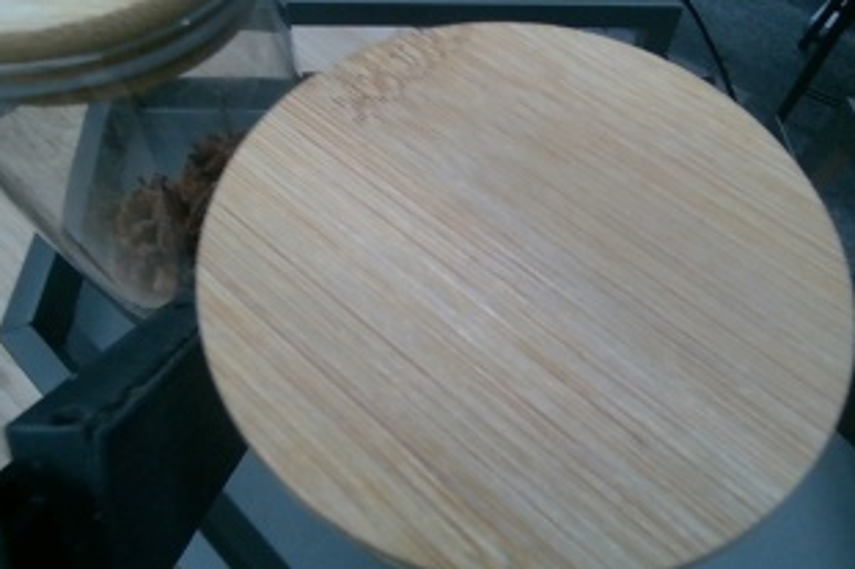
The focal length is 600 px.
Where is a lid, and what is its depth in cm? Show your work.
Location: (523, 298)
Opposite edges: (199, 303), (853, 303)
Size in pixels = 853 − 199 = 654 px
Actual size ≈ 6.7 cm
Distance from the camera = focal length × actual size / size in pixels = 600 × 6.7 / 654 = 6.1 cm
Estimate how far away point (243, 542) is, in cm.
18.6
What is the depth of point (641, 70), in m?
0.079
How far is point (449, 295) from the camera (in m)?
0.062
